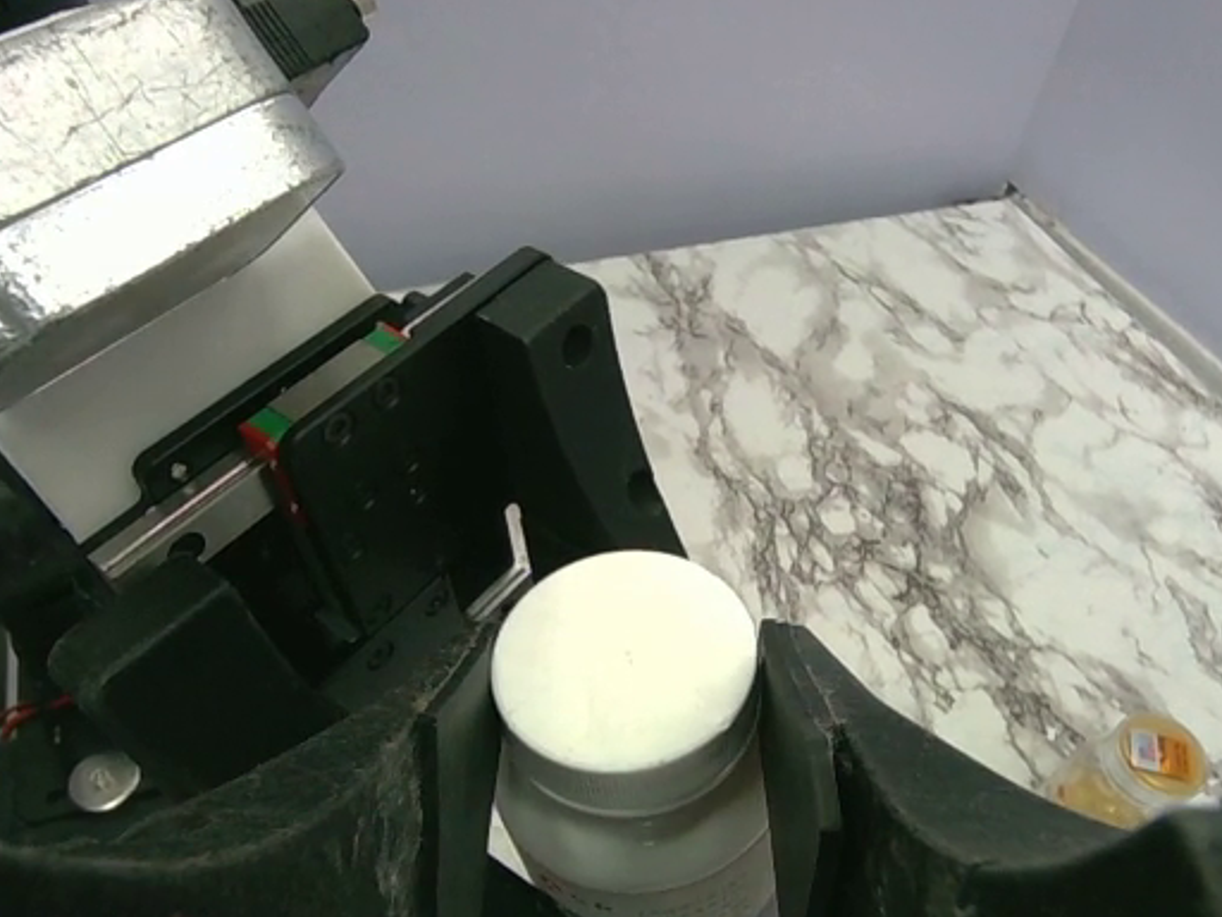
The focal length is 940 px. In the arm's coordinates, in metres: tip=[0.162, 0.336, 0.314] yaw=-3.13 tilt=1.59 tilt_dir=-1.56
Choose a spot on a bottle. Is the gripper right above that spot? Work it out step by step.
Bottle: at (631, 796)
Spot straight below the gripper: (632, 642)
Offset right in the image ~ 0.000 m
Offset up in the image ~ -0.029 m
Image right, in the arm's axes = (cos(yaw), sin(yaw)) = (cos(-3.13), sin(-3.13)) = (-1.000, -0.012)
Image up, in the arm's axes = (-sin(yaw), cos(yaw)) = (0.012, -1.000)
Move = offset right * image right + offset up * image up = 0.000 * (-1.000, -0.012) + (-0.029) * (0.012, -1.000) = (0.000, 0.029) m
New position = tip + move = (0.162, 0.336) + (0.000, 0.029) = (0.162, 0.365) m
Length of the move = sqrt(0.000**2 + 0.029**2) = 0.029 m
Lined up (within 0.02 m)? 0.029 >= 0.02, so no
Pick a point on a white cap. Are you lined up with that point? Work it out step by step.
White cap: at (626, 655)
Spot straight below the gripper: (632, 642)
Offset right in the image ~ -0.002 m
Offset up in the image ~ -0.010 m
Image right, in the arm's axes = (cos(yaw), sin(yaw)) = (cos(-3.13), sin(-3.13)) = (-1.000, -0.012)
Image up, in the arm's axes = (-sin(yaw), cos(yaw)) = (0.012, -1.000)
Move = offset right * image right + offset up * image up = -0.002 * (-1.000, -0.012) + (-0.010) * (0.012, -1.000) = (0.002, 0.010) m
New position = tip + move = (0.162, 0.336) + (0.002, 0.010) = (0.164, 0.346) m
Length of the move = sqrt(0.002**2 + 0.010**2) = 0.010 m
Lined up (within 0.02 m)? 0.010 < 0.02, so yes
